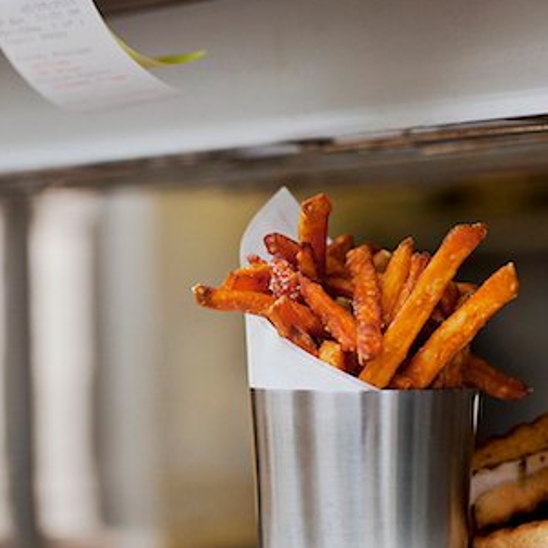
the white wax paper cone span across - 73 millimeters
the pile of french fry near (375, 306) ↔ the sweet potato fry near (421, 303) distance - 18 millimeters
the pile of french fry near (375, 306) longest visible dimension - 134 millimeters
